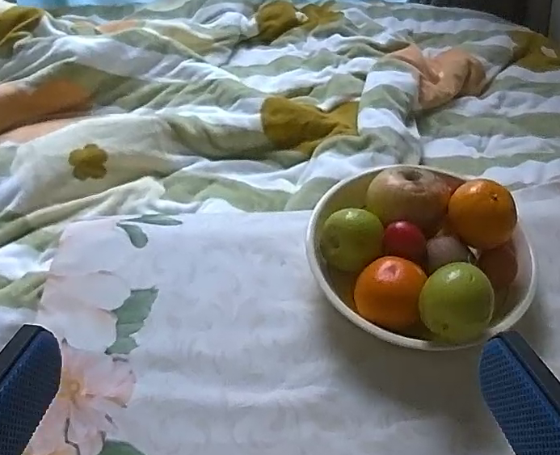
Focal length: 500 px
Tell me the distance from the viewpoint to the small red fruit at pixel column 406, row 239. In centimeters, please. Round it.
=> 38
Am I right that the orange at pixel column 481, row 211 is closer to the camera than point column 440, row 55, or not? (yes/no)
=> yes
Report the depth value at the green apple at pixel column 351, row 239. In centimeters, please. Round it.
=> 39
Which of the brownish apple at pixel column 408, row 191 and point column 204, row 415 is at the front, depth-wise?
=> point column 204, row 415
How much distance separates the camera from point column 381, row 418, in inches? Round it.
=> 13
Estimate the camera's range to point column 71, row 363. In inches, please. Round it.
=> 14
